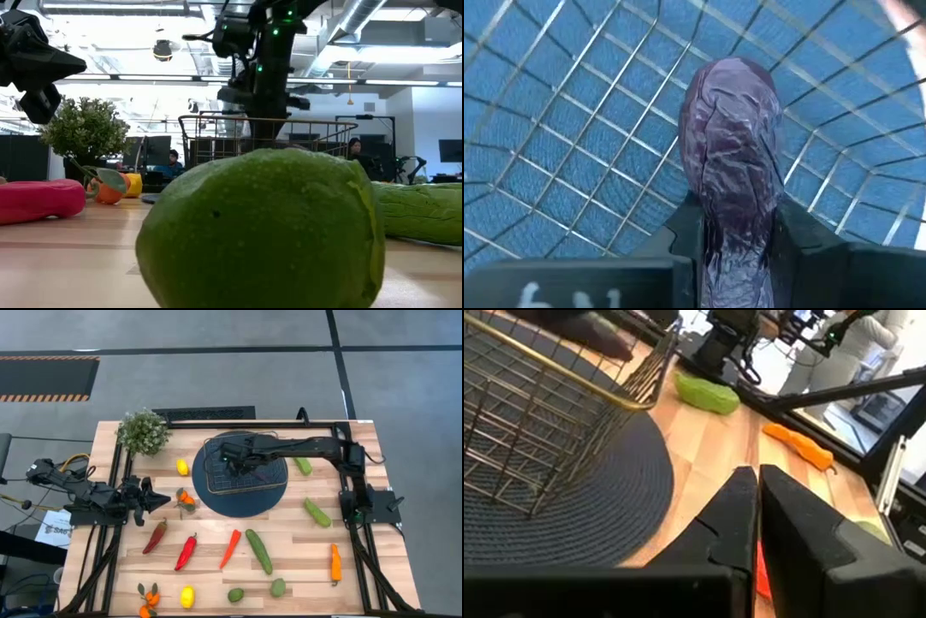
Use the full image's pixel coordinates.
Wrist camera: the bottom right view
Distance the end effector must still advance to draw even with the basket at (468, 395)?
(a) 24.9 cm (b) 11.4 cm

a

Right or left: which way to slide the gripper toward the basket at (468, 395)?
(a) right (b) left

b

